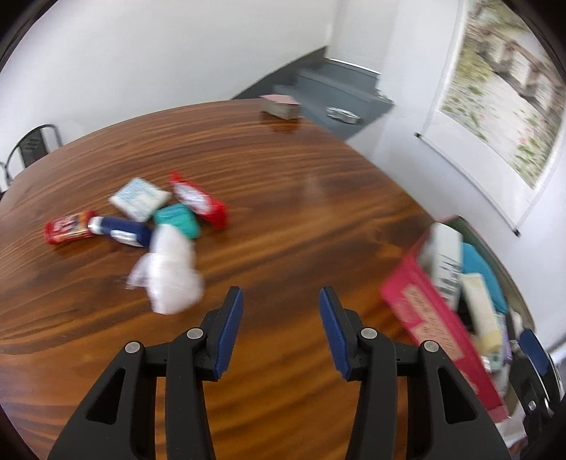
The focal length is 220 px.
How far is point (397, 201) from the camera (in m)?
0.327
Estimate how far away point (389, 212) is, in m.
0.301
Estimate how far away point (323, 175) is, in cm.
33.7
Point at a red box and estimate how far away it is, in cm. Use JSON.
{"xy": [409, 293], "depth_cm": 16.9}
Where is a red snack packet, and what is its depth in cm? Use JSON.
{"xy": [201, 203], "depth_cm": 21.9}
